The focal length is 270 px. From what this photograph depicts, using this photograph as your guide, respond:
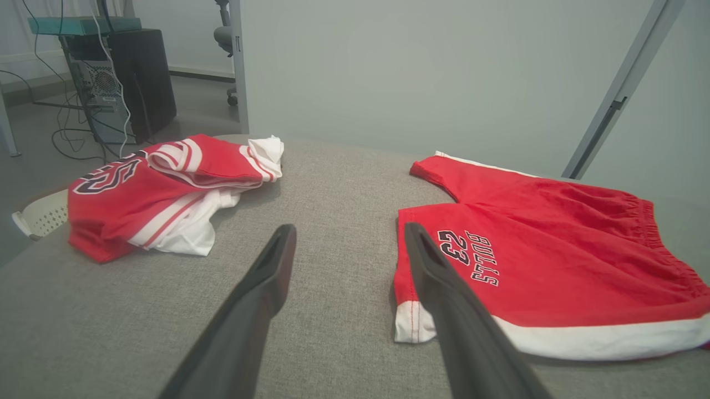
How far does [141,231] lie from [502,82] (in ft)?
2.618

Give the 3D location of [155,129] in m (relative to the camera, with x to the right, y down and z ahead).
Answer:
(-0.982, -0.411, 1.294)

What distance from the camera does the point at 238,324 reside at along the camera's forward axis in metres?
0.066

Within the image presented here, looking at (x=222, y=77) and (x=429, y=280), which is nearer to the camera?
(x=429, y=280)

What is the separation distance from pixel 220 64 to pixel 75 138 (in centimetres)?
132.7

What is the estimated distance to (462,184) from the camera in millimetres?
376

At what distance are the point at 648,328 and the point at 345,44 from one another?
72.9 centimetres

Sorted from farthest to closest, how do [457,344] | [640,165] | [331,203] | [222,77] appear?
[222,77], [640,165], [331,203], [457,344]

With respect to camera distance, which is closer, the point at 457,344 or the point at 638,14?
the point at 457,344

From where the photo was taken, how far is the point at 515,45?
0.636m

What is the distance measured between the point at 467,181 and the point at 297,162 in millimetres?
247

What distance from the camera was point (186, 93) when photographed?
1.916 metres

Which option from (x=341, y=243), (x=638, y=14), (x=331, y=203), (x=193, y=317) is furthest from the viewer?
(x=638, y=14)

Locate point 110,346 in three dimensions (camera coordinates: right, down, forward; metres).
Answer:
(-0.167, 0.090, 0.176)

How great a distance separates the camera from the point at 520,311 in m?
0.220

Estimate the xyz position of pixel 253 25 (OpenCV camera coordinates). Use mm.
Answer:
(-251, -460, 648)

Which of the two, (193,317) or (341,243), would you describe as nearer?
(193,317)

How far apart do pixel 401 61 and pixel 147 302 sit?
2.309 ft

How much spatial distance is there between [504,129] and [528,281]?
24.89 inches

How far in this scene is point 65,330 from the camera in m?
0.179

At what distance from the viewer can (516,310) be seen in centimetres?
21.9

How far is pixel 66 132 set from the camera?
1.231 m

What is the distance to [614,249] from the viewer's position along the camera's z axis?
264 millimetres
